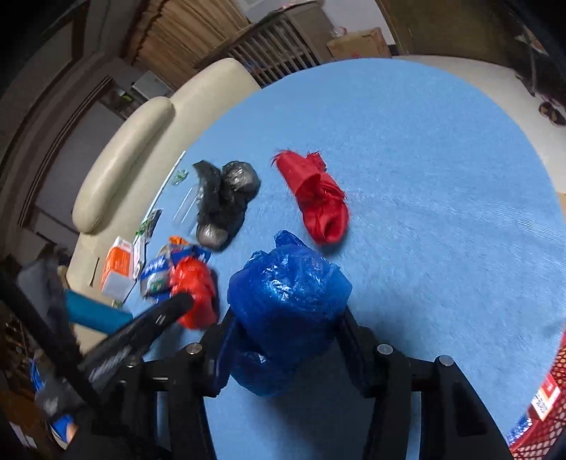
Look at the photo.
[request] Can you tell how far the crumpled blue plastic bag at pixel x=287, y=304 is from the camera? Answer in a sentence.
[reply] The depth is 8.6 cm.
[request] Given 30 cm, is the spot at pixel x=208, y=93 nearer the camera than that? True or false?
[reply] false
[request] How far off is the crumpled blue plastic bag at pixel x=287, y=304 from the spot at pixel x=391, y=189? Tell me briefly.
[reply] approx 14.1 cm
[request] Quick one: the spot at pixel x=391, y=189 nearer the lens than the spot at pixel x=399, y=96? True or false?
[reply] true
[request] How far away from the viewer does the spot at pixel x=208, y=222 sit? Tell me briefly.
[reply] 23.3 cm, roughly.
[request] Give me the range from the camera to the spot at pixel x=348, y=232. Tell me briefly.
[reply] 17.3 cm from the camera.
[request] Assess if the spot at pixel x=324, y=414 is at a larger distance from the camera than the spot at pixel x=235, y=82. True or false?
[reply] false
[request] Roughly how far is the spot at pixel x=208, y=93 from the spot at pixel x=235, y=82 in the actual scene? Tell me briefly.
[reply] Roughly 13.1 cm in a straight line.
